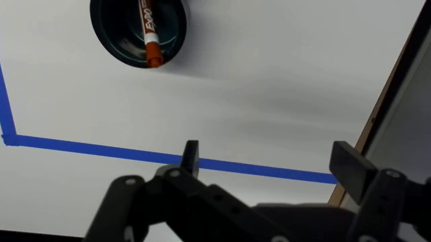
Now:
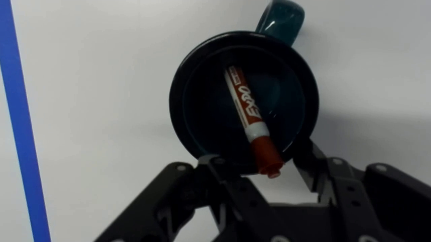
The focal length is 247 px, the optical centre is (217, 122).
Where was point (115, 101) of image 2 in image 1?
[60, 14]
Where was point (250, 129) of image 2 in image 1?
[146, 36]
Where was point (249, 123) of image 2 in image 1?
[145, 32]
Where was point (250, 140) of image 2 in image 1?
[145, 43]
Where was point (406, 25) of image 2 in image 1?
out of view
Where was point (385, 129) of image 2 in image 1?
[260, 56]
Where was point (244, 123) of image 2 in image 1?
[144, 33]
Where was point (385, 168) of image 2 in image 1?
on the gripper
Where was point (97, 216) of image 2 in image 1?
[51, 108]
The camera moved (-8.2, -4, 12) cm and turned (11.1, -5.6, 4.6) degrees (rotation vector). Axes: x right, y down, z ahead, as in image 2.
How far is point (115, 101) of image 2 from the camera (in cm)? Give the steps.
In image 1: (60, 14)
Lens distortion: small
Corrected for the turn = (60, 14) rotated by (-11.1, 5.6, -4.6) degrees = (94, 82)
Shift in x = 94 - 115 = -21 px
Pixels from centre = 94 - 217 = -123 px
Depth = (focal length * move right - pixels from centre * move ahead) / shift = (247 * (-8.2) - (-123) * 12) / (-21) = (-2025.4 - (-1476)) / (-21) = -549.4 / (-21) = 26.2 cm
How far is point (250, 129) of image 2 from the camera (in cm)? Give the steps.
In image 1: (146, 36)
Lens distortion: small
Corrected for the turn = (146, 36) rotated by (-11.1, 5.6, -4.6) degrees = (170, 93)
Shift in x = 170 - 250 = -80 px
Pixels from centre = 170 - 217 = -47 px
Depth = (focal length * move right - pixels from centre * move ahead) / shift = (247 * (-8.2) - (-47) * 12) / (-80) = (-2025.4 - (-564)) / (-80) = -1461.4 / (-80) = 18.3 cm
